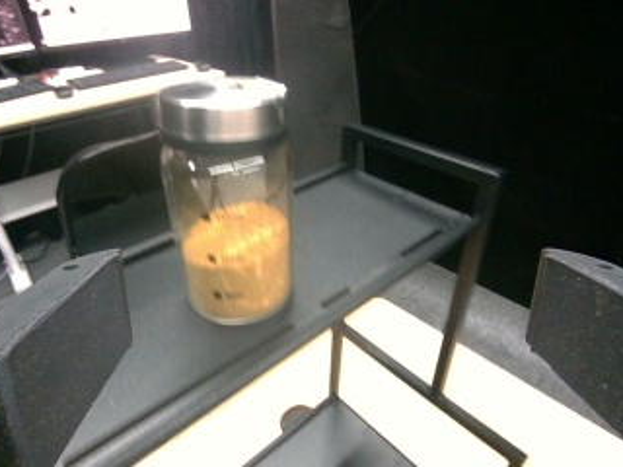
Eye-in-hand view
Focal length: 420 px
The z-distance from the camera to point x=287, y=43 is 1296 mm.
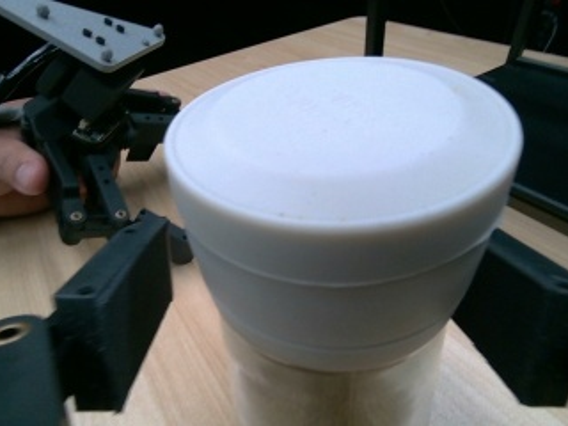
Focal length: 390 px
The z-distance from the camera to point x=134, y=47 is 193 mm.
